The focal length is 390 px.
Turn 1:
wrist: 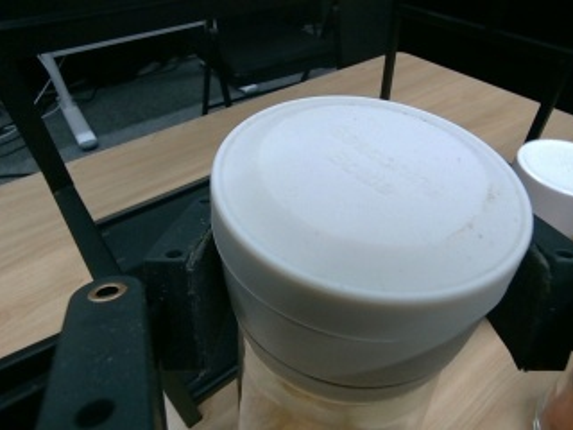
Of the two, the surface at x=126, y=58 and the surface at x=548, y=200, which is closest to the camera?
the surface at x=548, y=200
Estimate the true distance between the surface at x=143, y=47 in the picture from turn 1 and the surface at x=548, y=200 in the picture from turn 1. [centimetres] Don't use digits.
two hundred thirty centimetres
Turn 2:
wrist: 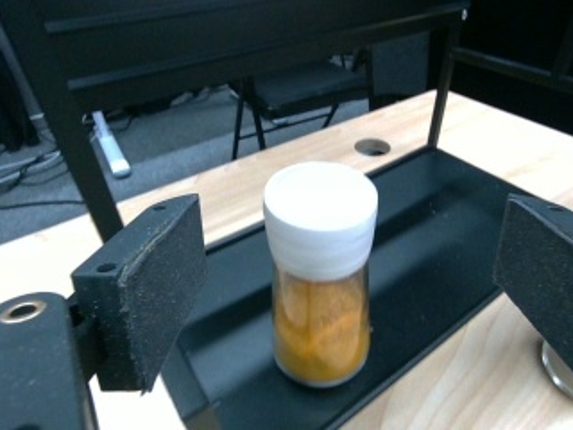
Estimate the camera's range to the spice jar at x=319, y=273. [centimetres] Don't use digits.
nineteen centimetres
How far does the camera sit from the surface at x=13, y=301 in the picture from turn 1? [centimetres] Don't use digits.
thirty-two centimetres
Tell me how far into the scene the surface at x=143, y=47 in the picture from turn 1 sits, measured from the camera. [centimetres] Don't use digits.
two hundred thirteen centimetres
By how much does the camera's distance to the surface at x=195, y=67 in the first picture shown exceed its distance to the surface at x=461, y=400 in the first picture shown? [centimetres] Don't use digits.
two hundred one centimetres
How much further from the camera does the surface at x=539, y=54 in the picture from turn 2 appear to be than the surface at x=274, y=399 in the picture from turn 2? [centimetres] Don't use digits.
eighty centimetres
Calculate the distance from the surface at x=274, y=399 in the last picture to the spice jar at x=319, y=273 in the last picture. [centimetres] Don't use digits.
eleven centimetres
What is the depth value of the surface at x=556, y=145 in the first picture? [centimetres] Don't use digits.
twenty-three centimetres
